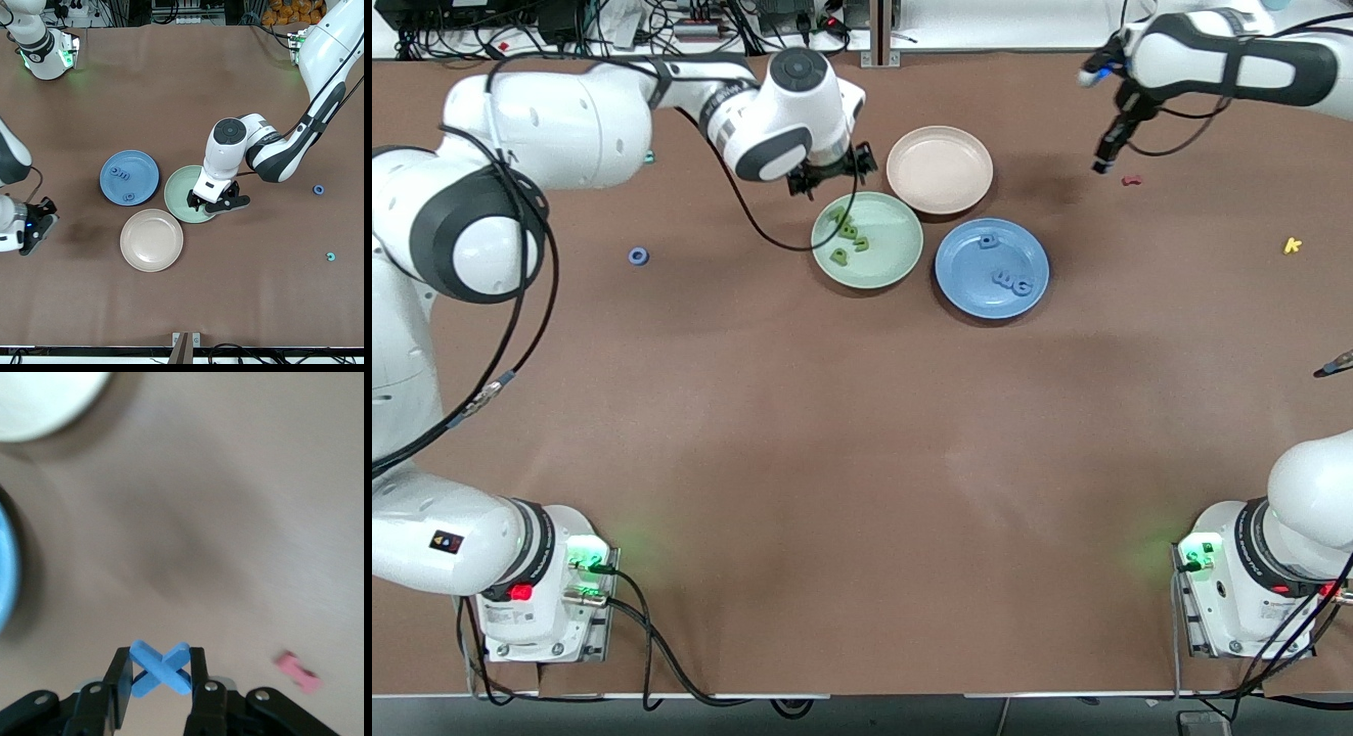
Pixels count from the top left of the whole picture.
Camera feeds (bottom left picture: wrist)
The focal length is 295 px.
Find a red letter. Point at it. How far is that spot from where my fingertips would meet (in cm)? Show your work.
Where the fingertips would meet: pixel (160, 662), depth ≈ 16.4 cm
Red letter: pixel (296, 671), depth ≈ 23.4 cm
Ahead = object depth - fingertip depth = 23.4 - 16.4 = 7.0 cm
Right of the fingertips ≈ 10.5 cm
Down from the fingertips ≈ 3.3 cm
Total distance = √(ahead² + right² + down²) = √(7.0² + 10.5² + 3.3²) = 13.0 cm
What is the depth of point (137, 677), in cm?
15.4
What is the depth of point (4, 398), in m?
0.252
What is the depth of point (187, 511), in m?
0.239
